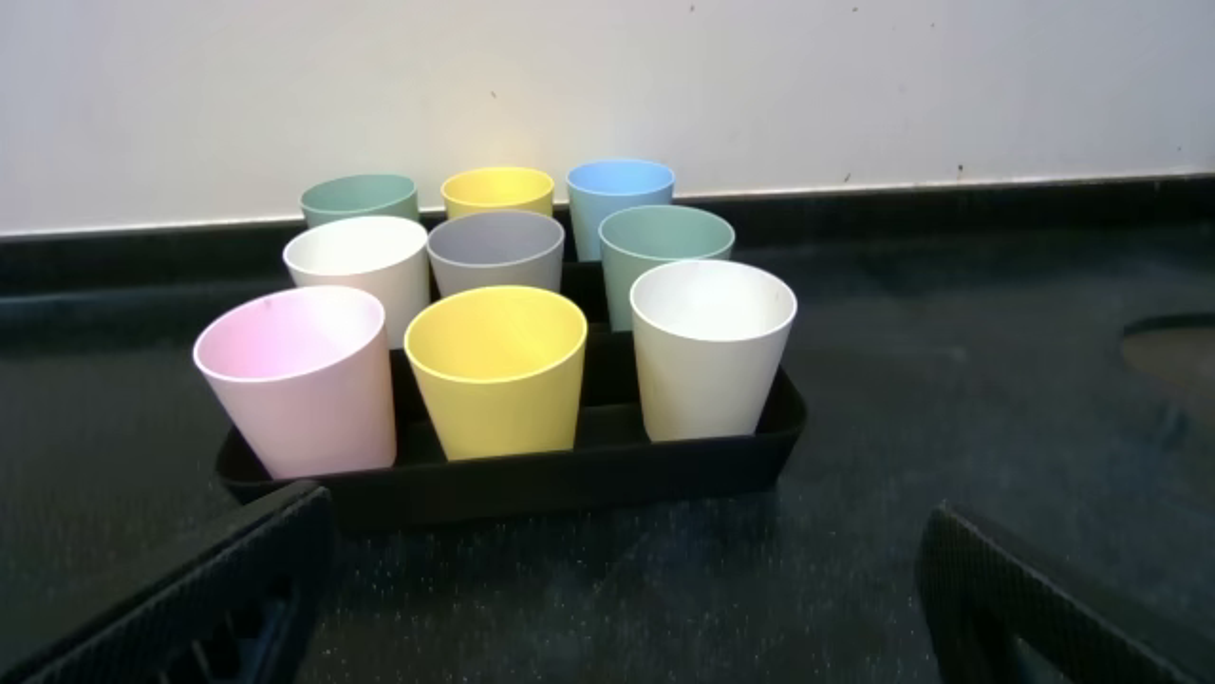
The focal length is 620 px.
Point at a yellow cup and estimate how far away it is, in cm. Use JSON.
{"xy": [496, 341], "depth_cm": 30.1}
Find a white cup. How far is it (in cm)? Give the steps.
Position in the image: (714, 306)
Opposite edges: (710, 260), (724, 435)
Size in the image = √((724 − 710)² + (435 − 260)²) = 176 px
Physical size ≈ 8.5 cm
Distance from the camera = focal length × physical size / size in the image = 620 × 8.5 / 176 = 29.9 cm
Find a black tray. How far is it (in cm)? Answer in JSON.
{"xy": [617, 468], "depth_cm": 26.9}
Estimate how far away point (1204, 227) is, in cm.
56.1
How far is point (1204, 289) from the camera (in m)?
0.468
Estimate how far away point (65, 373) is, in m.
0.386
